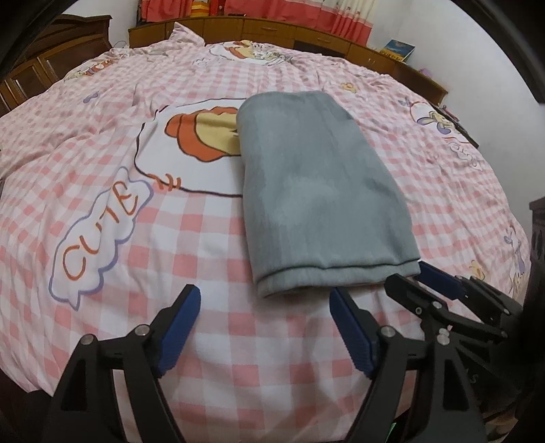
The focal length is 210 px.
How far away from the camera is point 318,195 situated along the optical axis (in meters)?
0.151

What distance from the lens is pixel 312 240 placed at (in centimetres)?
12.6

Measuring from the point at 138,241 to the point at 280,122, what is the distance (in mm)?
158

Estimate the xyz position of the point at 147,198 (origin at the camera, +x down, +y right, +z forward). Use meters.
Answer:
(-0.029, -0.098, 0.156)

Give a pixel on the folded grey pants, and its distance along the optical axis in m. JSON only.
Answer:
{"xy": [324, 204], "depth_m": 0.149}

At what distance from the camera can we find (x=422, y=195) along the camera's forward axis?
0.808 ft

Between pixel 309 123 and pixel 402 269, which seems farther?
pixel 309 123

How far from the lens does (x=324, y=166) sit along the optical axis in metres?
0.174

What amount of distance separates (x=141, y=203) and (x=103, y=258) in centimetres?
5.6

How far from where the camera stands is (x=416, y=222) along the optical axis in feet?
0.714

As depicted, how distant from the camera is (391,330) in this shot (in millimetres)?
68

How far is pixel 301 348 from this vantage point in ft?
0.406

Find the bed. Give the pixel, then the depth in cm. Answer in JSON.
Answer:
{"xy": [238, 340], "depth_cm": 11.9}

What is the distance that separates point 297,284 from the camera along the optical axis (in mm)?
111

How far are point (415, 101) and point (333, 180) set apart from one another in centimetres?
74.9

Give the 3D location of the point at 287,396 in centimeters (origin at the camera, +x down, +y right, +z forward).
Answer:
(10.7, 1.6, 10.6)

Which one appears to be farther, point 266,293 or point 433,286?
point 433,286

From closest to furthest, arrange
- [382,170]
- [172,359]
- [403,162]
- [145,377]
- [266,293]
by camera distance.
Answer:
[145,377], [172,359], [266,293], [382,170], [403,162]

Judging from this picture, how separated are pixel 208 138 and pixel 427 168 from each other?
1.296 ft
